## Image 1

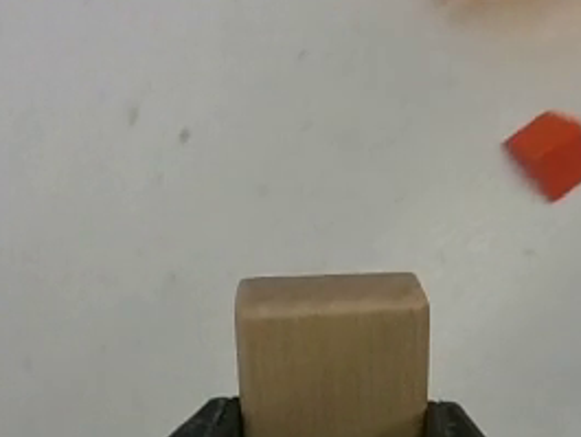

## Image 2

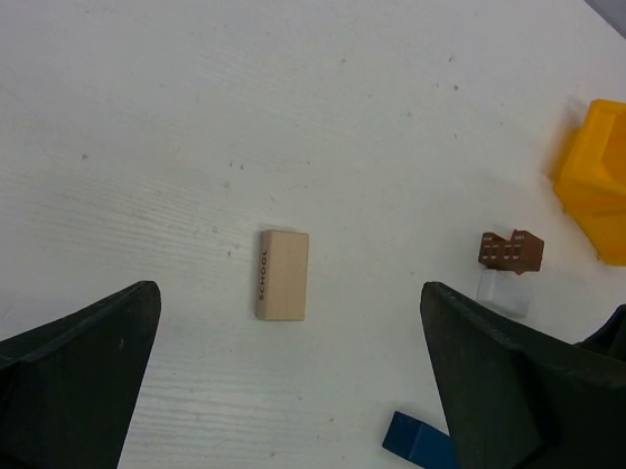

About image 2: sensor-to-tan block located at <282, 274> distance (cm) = 28.8
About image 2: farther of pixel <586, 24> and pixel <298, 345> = pixel <586, 24>
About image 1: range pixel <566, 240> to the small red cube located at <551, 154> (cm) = 4.1
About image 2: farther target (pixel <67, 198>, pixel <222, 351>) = pixel <222, 351>
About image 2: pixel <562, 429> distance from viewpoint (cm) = 6.8
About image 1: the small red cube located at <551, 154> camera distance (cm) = 39.8
